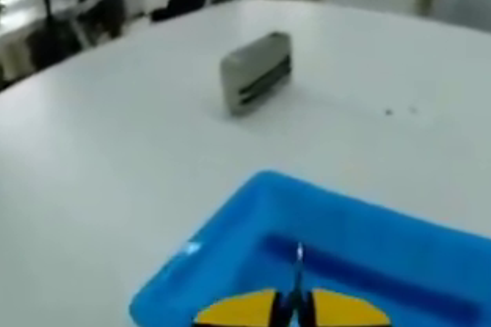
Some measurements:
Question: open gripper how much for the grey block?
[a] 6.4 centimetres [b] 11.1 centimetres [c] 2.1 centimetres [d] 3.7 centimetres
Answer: a

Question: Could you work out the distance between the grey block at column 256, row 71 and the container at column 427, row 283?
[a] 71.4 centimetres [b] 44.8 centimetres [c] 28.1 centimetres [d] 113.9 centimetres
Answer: c

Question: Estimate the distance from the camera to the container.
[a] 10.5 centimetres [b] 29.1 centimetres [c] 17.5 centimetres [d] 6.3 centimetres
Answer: c

